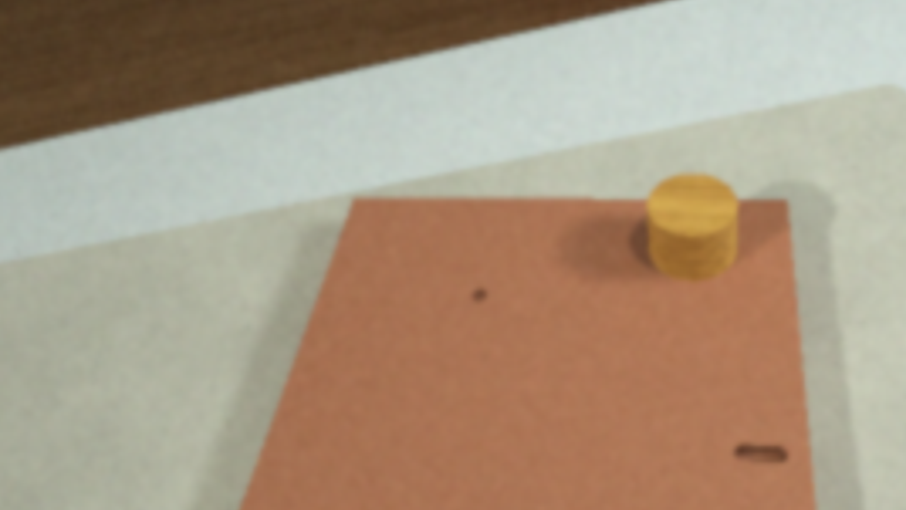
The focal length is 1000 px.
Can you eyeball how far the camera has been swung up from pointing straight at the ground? 45 degrees.
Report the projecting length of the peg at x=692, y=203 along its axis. 1 in.
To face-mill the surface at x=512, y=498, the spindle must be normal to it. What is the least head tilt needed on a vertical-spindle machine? 0 degrees.
